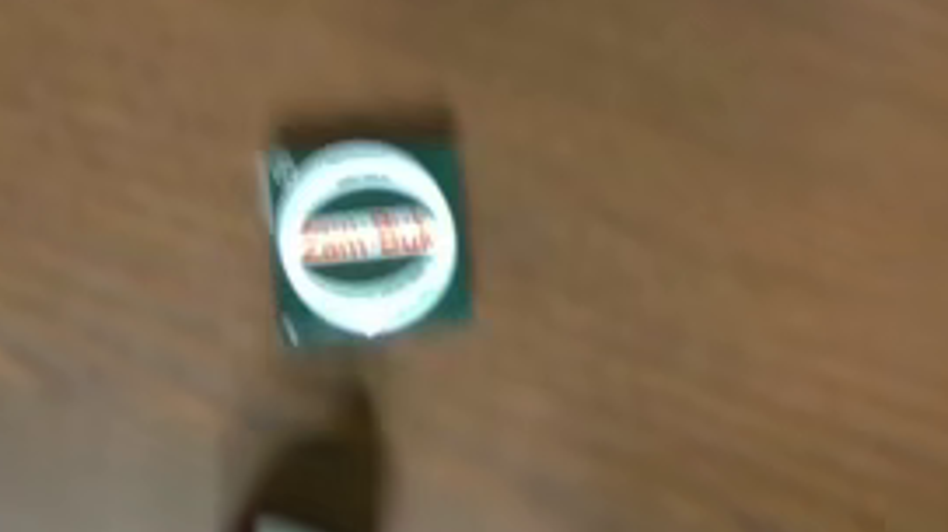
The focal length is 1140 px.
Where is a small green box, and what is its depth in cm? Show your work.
Location: (362, 194)
Opposite edges: (360, 141), (378, 337)
Size in pixels = √((378 - 360)² + (337 - 141)²) = 197 px
Physical size ≈ 6.4 cm
Depth = focal length × physical size / size in pixels = 1140 × 6.4 / 197 = 37.0 cm
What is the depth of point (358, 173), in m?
0.374
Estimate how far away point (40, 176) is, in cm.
38.6
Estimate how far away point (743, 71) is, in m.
0.425
